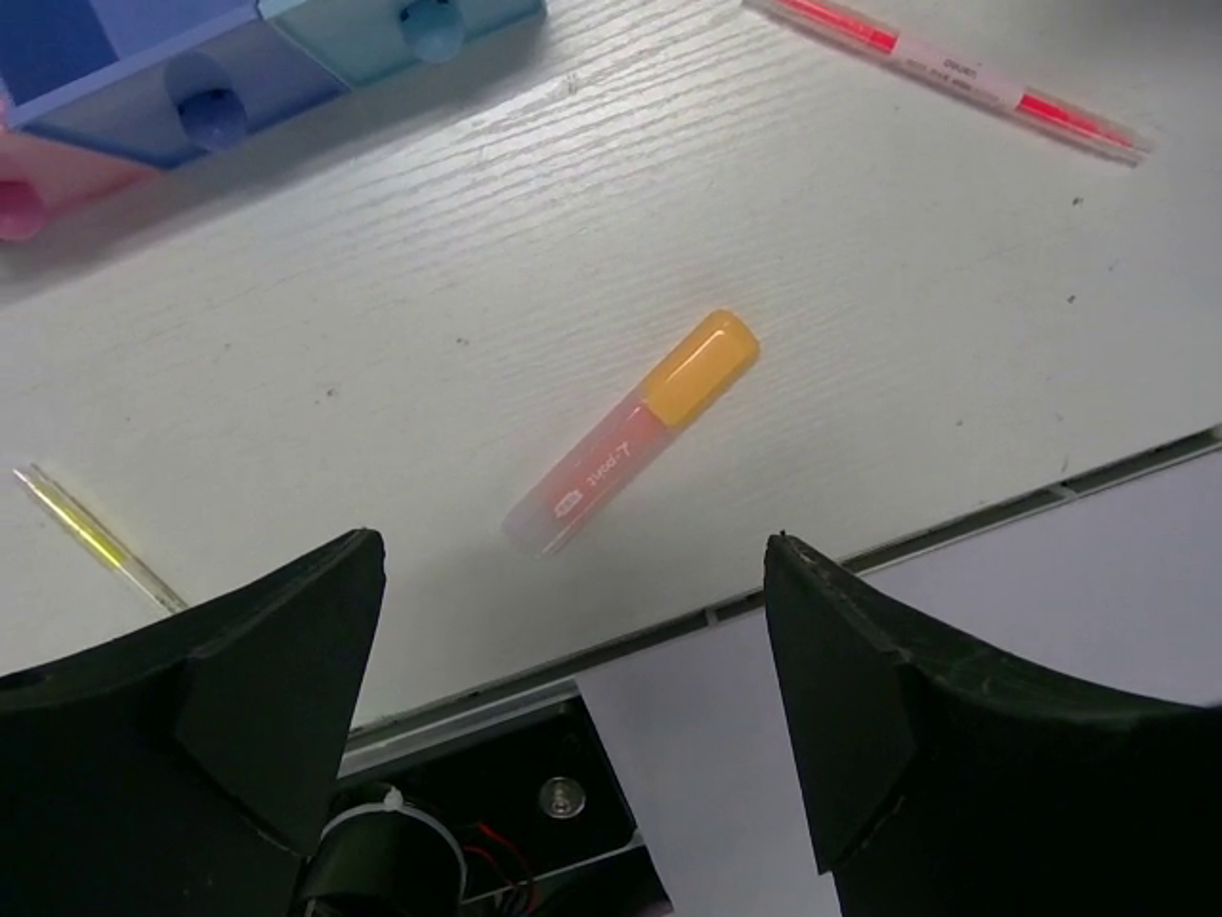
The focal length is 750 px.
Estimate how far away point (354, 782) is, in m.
0.315
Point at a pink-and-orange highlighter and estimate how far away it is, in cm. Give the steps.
Pixel: (718, 352)
Edge pixels: (520, 545), (744, 326)
Apparent size = sqrt((744 - 520)**2 + (545 - 326)**2) = 313 px
Real size ~ 12.0 cm
Distance = focal length * real size / apparent size = 750 * 12.0 / 313 = 28.8 cm
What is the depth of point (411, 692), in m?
0.313
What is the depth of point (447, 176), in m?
0.269
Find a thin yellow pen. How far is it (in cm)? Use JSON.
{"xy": [41, 486], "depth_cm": 29.2}
